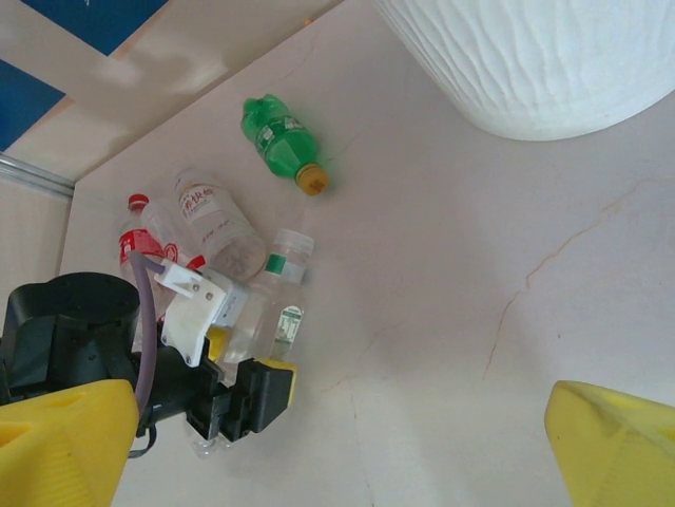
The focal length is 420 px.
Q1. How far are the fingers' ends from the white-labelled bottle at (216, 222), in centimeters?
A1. 40.4 centimeters

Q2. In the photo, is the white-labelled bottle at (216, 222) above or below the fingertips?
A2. above

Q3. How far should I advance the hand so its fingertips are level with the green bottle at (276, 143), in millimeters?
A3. 387 millimeters

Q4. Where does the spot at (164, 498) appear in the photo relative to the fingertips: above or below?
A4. below

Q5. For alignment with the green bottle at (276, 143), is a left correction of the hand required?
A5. yes

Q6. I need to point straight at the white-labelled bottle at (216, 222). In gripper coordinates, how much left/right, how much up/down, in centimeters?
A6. 13.9 centimeters left and 10.7 centimeters down

